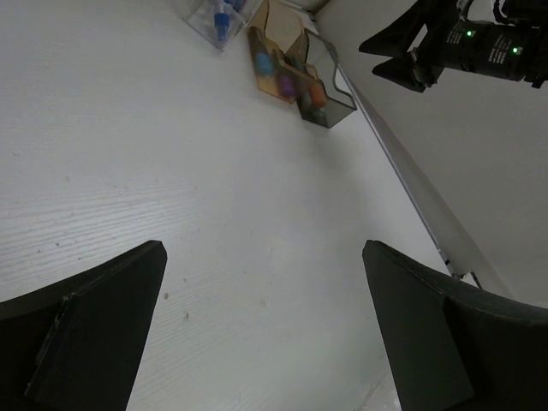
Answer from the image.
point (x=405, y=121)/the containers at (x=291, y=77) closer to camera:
the containers at (x=291, y=77)
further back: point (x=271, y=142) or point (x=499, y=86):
point (x=499, y=86)
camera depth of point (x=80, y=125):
12.7 inches
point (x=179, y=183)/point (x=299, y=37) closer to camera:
point (x=179, y=183)
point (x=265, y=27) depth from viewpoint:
23.6 inches
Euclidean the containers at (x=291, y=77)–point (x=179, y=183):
11.1 inches
